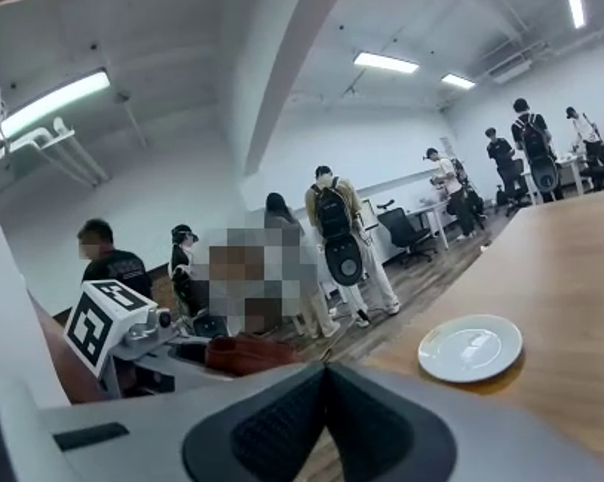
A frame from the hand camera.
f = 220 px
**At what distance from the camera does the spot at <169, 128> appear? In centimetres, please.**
About 267 centimetres from the camera.

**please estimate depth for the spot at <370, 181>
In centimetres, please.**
Close to 357 centimetres.

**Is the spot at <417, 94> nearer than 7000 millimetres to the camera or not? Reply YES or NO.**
YES

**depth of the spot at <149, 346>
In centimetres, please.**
Maybe 18 centimetres.

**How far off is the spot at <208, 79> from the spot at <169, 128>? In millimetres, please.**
About 857 millimetres.

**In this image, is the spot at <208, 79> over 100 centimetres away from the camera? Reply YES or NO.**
YES

